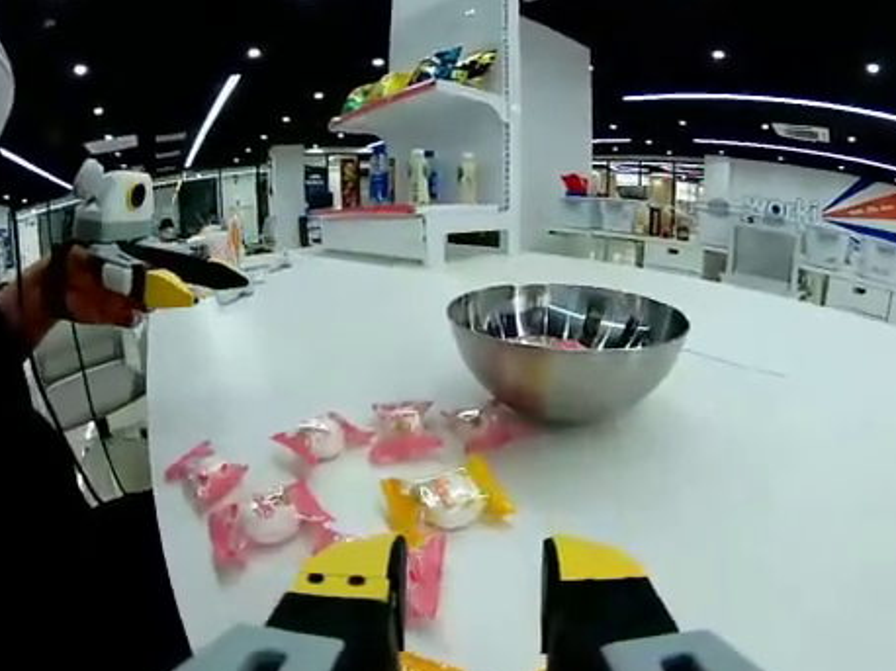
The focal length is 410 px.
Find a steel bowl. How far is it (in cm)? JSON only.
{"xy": [562, 353], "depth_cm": 24.7}
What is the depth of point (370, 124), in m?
1.367
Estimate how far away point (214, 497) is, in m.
0.219
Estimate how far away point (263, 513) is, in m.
0.195
